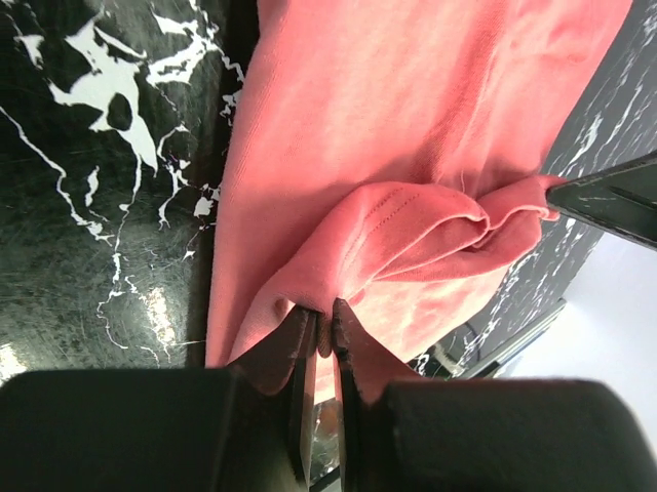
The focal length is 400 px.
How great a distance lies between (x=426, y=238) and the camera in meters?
0.207

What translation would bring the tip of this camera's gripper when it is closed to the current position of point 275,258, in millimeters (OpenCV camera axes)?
(-20, -16, 12)

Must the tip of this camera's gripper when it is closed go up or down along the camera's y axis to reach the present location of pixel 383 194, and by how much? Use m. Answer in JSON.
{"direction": "up", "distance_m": 0.044}

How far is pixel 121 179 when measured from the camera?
11.7 centimetres

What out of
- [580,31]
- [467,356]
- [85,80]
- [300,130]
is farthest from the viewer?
[467,356]

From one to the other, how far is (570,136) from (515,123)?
11.2 centimetres

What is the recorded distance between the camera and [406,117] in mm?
165

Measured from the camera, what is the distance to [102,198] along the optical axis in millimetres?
116

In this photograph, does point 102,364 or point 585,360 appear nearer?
point 102,364

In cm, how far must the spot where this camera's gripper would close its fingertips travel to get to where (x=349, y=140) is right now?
6.2

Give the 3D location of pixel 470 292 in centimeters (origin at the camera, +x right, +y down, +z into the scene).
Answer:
(9.6, 2.9, 27.4)

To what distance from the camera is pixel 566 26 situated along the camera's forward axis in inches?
7.55

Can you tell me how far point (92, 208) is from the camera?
4.59 inches

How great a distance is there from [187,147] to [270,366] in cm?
7.8

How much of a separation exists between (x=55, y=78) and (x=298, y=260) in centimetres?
9.0

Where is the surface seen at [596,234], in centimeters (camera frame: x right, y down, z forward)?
(37.4, -2.2, 55.6)

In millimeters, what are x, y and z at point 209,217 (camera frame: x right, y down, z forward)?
(-43, -12, 144)

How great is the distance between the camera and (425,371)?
434 mm

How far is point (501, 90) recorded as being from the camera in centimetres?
19.4

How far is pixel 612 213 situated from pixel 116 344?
0.284 m

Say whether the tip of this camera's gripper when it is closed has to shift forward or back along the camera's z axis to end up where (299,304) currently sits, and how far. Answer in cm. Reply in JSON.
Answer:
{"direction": "back", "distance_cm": 2.3}

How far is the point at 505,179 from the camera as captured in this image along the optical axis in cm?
24.4

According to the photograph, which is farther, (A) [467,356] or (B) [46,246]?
(A) [467,356]

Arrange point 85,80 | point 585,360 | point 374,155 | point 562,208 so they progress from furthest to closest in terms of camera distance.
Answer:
point 585,360 → point 562,208 → point 374,155 → point 85,80

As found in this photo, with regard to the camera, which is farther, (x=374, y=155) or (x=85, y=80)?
(x=374, y=155)

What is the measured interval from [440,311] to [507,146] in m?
0.112

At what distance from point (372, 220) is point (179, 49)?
0.102 m
